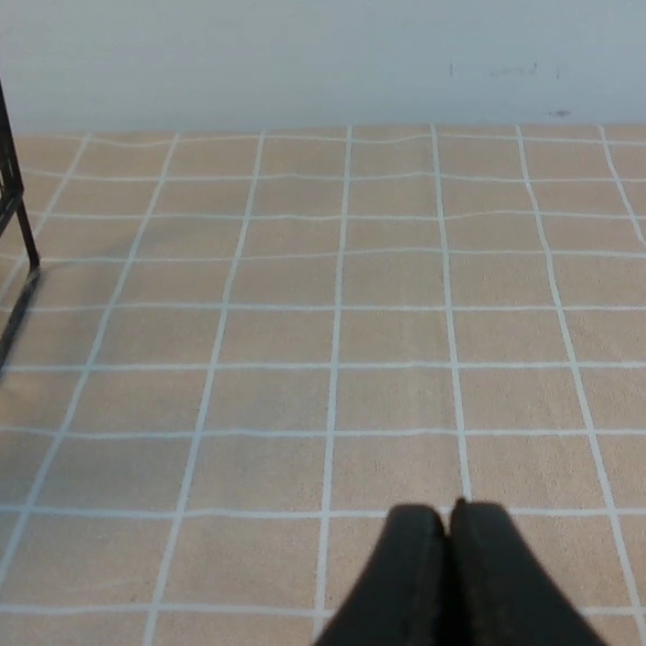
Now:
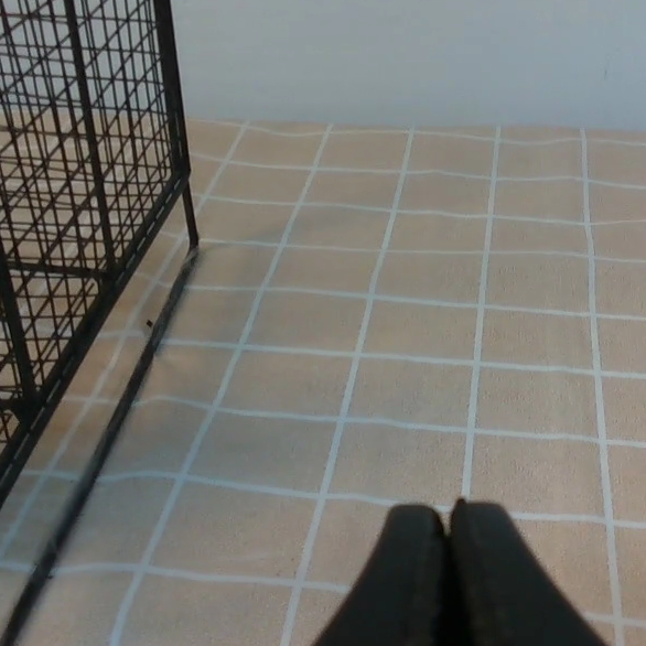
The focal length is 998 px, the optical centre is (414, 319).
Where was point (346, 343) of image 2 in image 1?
[200, 355]
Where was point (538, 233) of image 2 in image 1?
[392, 230]
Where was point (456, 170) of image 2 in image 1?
[308, 172]
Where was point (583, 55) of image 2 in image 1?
[427, 52]
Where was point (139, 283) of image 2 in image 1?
out of view
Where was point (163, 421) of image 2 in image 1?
[7, 452]
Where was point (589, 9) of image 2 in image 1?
[428, 6]
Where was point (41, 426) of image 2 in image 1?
out of view
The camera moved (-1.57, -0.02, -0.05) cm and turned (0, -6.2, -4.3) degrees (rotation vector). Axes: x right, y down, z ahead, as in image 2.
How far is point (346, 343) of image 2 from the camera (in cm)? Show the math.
In image 1: (200, 355)
Lens distortion: small
Without the rotation = (200, 355) rotated by (0, 6.2, 4.3) degrees = (309, 343)
Disparity in x = 309 - 346 = -37 px
Pixels from centre = 309 - 414 = -105 px
Depth = (focal length * move right - pixels from centre * move ahead) / disparity = (998 * (-1.57) - (-105) * (-0.05)) / (-37) = (-1566.86 - 5.25) / (-37) = -1572.11 / (-37) = 42.5 cm
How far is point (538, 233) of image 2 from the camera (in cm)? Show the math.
In image 1: (392, 230)
Lens distortion: small
Without the rotation = (392, 230) rotated by (0, 6.2, 4.3) degrees = (507, 232)
Disparity in x = 507 - 538 = -31 px
Pixels from centre = 507 - 414 = 93 px
Depth = (focal length * move right - pixels from centre * move ahead) / disparity = (998 * (-1.57) - 93 * (-0.05)) / (-31) = (-1566.86 - (-4.65)) / (-31) = -1562.21 / (-31) = 50.4 cm
